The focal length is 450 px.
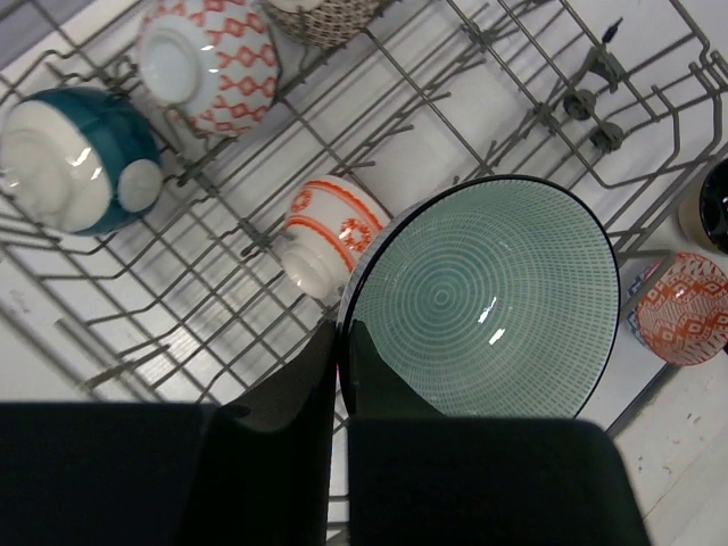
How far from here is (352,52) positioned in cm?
43.8

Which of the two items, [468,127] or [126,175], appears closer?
[126,175]

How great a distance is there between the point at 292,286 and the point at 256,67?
0.630 ft

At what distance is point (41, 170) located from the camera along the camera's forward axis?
11.98 inches

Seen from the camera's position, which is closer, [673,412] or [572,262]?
[572,262]

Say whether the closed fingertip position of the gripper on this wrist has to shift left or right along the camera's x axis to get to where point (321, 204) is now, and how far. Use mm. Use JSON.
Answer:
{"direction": "left", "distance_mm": 25}

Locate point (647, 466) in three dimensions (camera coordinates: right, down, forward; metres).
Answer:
(0.327, 0.219, 0.504)

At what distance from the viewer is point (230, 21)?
1.058 ft

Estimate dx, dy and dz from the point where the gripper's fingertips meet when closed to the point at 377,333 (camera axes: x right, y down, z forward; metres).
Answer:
(0.012, 0.005, 0.028)

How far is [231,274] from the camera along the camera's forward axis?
39.6 centimetres

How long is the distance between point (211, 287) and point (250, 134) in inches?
5.90

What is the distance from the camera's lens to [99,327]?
0.425m

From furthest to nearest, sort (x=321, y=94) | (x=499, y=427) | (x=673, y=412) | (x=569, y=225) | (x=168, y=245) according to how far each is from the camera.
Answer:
(x=673, y=412) → (x=321, y=94) → (x=168, y=245) → (x=569, y=225) → (x=499, y=427)

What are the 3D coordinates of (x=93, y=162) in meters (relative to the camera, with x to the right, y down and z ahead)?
(-0.186, -0.079, 0.305)

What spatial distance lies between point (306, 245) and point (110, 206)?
0.145 meters

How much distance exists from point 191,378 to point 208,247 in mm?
132

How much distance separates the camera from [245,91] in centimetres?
34.2

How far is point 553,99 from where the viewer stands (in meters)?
0.472

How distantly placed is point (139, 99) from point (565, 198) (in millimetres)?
389

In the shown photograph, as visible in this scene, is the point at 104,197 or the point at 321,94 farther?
the point at 321,94

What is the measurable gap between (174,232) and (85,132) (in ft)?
0.414

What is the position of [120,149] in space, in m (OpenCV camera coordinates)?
(-0.173, -0.090, 0.314)

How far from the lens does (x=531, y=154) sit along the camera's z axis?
1.537 feet

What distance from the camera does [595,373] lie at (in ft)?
0.564

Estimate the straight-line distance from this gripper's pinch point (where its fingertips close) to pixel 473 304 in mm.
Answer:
71

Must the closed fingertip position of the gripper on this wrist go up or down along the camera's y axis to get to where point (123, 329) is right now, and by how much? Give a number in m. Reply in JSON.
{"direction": "down", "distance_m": 0.034}

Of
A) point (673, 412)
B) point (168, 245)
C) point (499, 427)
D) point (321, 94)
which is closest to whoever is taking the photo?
point (499, 427)
